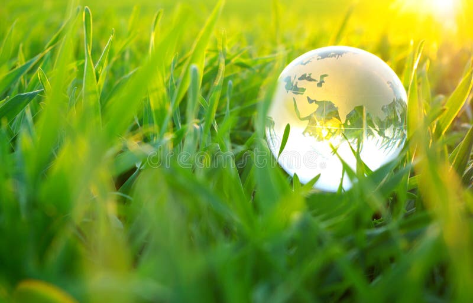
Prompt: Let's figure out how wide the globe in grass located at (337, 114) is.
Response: 8.1 cm

